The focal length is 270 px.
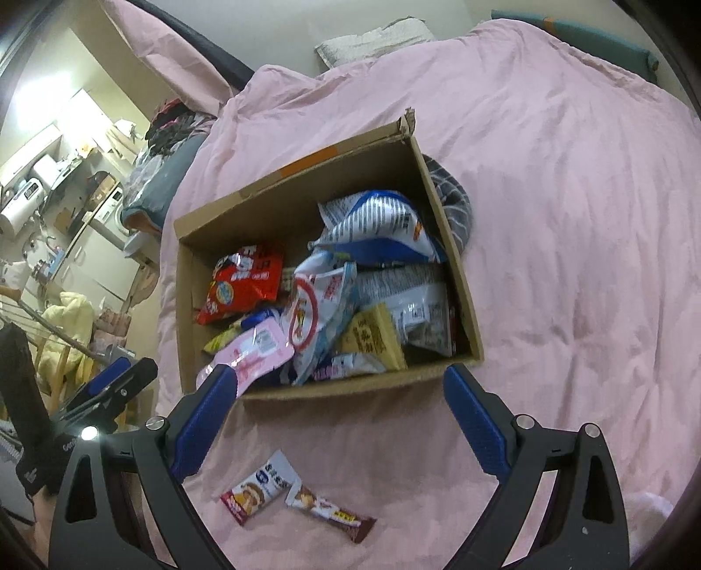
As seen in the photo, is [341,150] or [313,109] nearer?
[341,150]

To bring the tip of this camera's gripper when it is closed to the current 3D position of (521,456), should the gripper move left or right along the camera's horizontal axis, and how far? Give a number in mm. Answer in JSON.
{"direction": "right", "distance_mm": 48}

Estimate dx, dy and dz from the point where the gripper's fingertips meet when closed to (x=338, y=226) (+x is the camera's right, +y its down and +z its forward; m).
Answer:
(-0.002, -0.086, 0.072)

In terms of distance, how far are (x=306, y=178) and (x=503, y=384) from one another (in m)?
0.251

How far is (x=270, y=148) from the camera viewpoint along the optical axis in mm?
641

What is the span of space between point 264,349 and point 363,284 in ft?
0.356

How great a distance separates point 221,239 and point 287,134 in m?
0.552

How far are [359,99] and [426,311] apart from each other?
2.414ft

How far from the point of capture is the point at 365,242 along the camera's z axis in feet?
0.688

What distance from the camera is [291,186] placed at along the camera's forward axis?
235 millimetres

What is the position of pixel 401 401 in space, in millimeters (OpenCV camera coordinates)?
(56, 100, 228)

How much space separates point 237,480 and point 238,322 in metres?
0.185

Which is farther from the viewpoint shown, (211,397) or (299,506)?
(299,506)

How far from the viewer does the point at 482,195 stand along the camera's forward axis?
0.969ft

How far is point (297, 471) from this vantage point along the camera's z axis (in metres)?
0.227

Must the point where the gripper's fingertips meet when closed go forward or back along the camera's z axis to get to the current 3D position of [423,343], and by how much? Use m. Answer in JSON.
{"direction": "forward", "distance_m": 0.086}

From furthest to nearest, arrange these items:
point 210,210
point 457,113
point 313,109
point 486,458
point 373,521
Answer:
point 313,109 > point 457,113 > point 210,210 > point 373,521 > point 486,458

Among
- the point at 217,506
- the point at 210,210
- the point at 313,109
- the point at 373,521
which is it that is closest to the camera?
the point at 373,521

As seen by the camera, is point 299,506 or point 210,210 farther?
point 210,210

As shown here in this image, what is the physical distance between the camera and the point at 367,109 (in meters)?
0.583

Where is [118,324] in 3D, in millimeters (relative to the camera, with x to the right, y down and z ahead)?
(-1846, 269, 1691)

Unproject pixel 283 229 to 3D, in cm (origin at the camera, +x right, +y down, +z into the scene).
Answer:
(-6.5, -7.3, 30.4)

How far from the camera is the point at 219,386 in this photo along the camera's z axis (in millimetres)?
91

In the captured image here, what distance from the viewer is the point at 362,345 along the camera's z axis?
0.789 ft

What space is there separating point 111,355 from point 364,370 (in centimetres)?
168.7

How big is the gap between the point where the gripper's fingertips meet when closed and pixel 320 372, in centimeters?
12.4

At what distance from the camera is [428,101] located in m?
0.469
